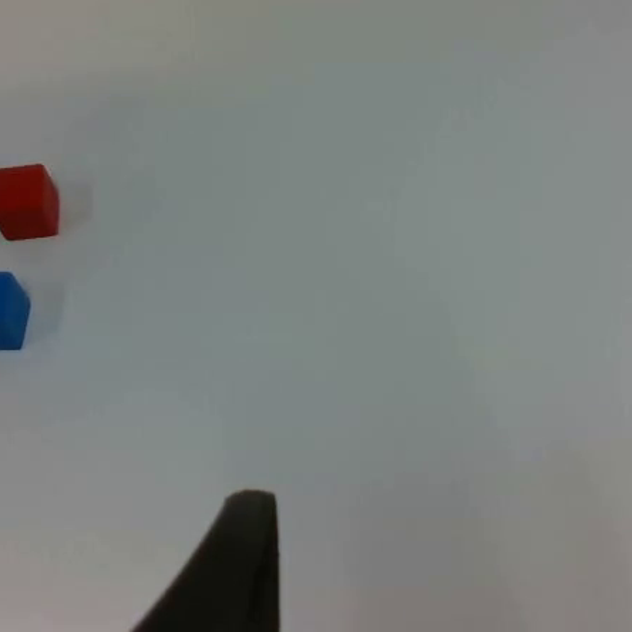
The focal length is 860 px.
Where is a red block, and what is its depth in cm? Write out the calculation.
Location: (22, 191)
Endpoints: (20, 167), (27, 238)
Size in pixels = sqrt((27 - 20)**2 + (238 - 167)**2) = 71 px
True size ~ 3.9 cm
Depth = focal length * true size / size in pixels = 860 * 3.9 / 71 = 47.2 cm
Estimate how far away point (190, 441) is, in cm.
42.2
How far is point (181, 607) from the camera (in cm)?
8.4
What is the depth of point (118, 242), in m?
0.487
